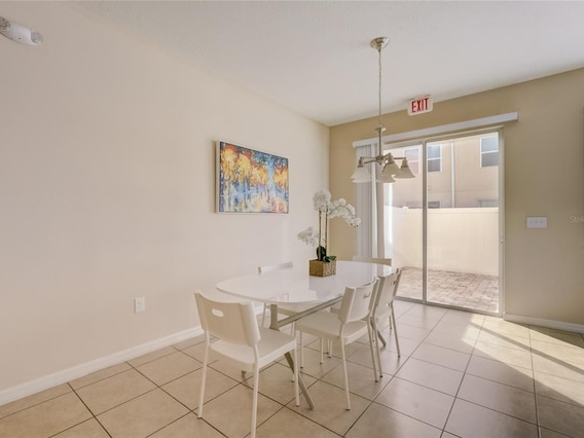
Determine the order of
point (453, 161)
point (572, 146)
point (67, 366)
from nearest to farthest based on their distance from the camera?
point (67, 366) < point (572, 146) < point (453, 161)

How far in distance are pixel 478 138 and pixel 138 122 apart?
389cm

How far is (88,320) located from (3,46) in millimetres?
1950

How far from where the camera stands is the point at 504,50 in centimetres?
275

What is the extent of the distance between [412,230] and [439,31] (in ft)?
8.24

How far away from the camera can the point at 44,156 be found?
1929mm

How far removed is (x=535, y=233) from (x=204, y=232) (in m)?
3.62

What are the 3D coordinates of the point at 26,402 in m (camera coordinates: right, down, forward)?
(-1.73, 1.19, 1.78)

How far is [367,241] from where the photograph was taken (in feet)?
14.6

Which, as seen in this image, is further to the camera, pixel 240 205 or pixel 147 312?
pixel 240 205

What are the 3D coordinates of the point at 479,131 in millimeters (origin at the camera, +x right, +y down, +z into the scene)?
(2279, -1075, 3655)

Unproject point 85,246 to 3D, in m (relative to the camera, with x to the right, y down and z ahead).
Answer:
(-1.58, 0.21, 2.13)

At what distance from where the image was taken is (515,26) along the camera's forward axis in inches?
94.6

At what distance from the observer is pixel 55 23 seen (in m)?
1.98

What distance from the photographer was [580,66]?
10.1 ft

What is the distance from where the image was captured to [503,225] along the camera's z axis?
354cm

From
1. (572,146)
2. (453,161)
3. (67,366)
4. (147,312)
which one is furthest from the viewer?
(453,161)

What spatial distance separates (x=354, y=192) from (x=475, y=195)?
1.59 m

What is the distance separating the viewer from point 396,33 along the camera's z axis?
2.43 m

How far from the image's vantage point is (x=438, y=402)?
6.28 feet

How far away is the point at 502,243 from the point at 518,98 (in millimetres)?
1663

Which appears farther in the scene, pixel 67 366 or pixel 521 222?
pixel 521 222
